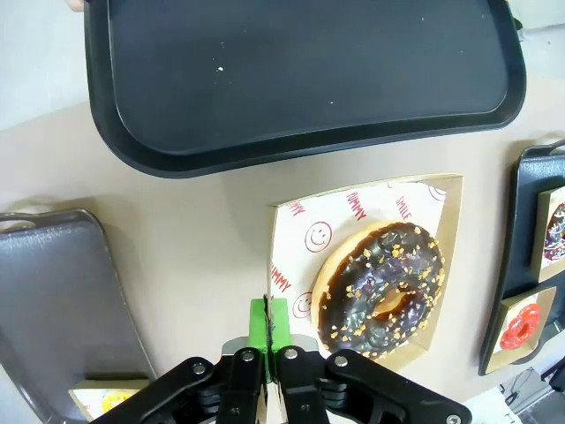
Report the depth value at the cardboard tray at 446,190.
About 0.174 m
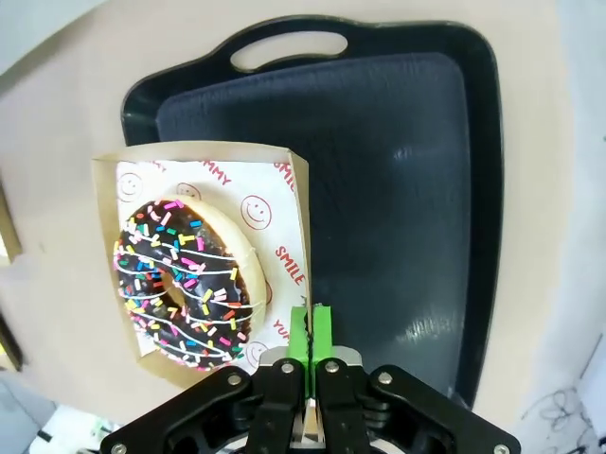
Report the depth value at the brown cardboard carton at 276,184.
About 0.146 m
